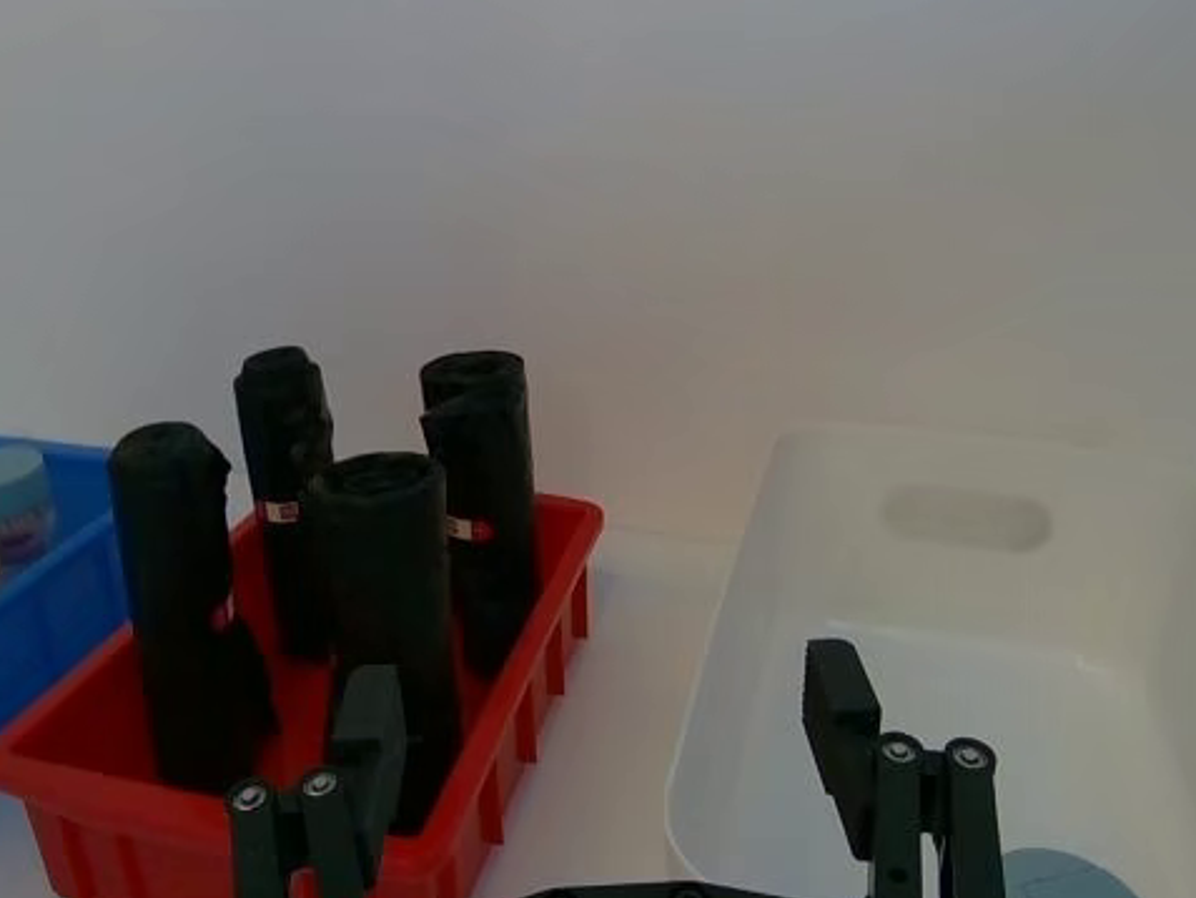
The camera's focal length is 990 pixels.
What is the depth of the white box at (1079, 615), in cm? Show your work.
Physical size ≈ 17.9 cm
Edge pixels: (1033, 846), (1111, 457)
Size in pixels = √((1111 - 1033)² + (846 - 457)²) = 397 px
Distance = focal length × physical size / size in pixels = 990 × 17.9 / 397 = 44.6 cm
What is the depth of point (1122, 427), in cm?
51.4
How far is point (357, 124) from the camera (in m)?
0.573
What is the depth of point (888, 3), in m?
0.466
